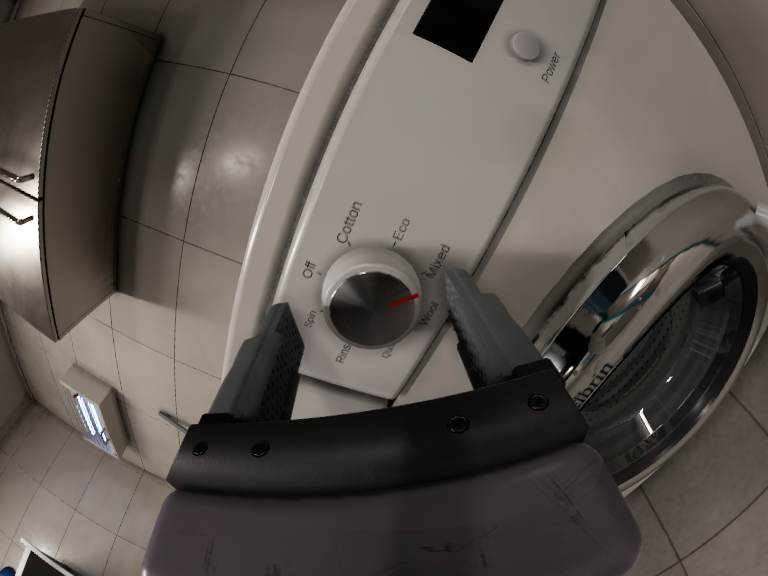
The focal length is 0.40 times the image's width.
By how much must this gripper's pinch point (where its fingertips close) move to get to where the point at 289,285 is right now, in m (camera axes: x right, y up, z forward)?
(-0.044, 0.013, 0.009)

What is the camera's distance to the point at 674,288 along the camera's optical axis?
12.9 cm

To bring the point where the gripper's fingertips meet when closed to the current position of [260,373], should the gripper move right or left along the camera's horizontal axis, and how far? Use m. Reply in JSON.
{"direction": "left", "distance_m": 0.037}

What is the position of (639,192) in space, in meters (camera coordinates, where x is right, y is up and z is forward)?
(0.171, 0.064, 0.150)

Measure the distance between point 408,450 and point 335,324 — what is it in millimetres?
101

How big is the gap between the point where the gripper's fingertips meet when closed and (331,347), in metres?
0.045

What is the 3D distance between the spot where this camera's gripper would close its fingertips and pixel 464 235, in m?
0.062

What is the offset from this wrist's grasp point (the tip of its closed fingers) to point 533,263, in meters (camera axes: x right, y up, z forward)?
(0.096, 0.026, 0.016)

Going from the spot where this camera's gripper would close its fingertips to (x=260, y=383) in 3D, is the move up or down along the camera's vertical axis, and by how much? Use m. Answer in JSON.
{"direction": "down", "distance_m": 0.021}

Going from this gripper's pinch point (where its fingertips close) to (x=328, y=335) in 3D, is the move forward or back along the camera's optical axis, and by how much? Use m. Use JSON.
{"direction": "forward", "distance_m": 0.024}

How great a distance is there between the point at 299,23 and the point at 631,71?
2.320 ft

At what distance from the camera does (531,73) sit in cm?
11.8

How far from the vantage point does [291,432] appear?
62mm

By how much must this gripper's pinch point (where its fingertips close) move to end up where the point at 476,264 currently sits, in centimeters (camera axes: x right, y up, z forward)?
(5.8, 2.4, 1.1)

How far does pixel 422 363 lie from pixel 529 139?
5.90 inches

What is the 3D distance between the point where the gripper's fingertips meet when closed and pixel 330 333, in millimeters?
37

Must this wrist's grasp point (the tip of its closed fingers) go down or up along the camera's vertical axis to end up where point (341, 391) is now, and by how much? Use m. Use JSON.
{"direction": "down", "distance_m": 0.059}

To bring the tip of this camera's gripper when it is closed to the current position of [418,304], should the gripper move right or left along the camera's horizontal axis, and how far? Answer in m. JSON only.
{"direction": "right", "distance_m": 0.024}

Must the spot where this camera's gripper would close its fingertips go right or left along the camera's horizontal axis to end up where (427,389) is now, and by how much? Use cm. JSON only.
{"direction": "right", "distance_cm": 3.7}

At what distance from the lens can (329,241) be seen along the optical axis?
0.153 m
